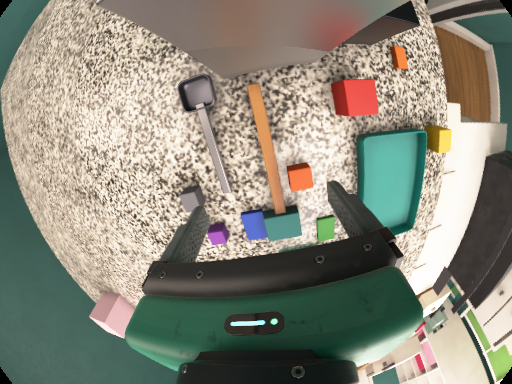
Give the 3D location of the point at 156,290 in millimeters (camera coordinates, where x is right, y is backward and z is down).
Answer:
(-44, -67, 44)

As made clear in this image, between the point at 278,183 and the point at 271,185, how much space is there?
11 millimetres

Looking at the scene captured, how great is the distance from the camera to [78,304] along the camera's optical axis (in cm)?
125.9

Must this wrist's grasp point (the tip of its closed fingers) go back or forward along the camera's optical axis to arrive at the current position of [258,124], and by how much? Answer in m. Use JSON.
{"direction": "forward", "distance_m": 0.084}

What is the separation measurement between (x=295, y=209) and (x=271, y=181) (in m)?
0.066

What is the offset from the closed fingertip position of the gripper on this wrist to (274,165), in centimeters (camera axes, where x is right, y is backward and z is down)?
(1.9, -10.9, -4.9)

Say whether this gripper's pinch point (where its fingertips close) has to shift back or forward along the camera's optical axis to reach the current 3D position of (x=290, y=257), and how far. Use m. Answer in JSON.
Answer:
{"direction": "back", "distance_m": 0.093}

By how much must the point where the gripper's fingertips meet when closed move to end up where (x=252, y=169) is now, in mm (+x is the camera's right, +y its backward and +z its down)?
(-14, -133, -46)

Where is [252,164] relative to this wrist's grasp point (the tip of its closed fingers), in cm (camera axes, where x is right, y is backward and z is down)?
(-1.4, -13.0, -5.4)

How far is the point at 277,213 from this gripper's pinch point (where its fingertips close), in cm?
14.8

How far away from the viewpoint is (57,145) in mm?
273

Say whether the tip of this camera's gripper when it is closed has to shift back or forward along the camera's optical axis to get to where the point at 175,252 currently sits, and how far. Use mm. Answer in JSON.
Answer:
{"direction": "back", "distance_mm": 53}

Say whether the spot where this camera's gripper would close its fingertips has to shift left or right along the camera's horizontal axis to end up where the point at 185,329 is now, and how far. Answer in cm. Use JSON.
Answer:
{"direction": "left", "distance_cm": 3.2}

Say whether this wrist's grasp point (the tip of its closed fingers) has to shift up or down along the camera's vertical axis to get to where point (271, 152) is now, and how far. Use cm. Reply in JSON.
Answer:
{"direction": "up", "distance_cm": 6.7}

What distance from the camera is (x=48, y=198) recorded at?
1.136ft

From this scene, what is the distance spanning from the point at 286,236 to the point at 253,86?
245 mm

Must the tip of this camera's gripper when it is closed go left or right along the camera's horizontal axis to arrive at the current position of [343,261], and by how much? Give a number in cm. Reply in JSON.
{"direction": "right", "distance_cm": 2.4}

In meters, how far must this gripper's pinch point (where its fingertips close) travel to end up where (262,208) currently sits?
0.165

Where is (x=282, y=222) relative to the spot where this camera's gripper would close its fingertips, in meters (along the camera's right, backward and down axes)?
(0.035, -0.139, 0.040)

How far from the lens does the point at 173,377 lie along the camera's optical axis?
2148 millimetres
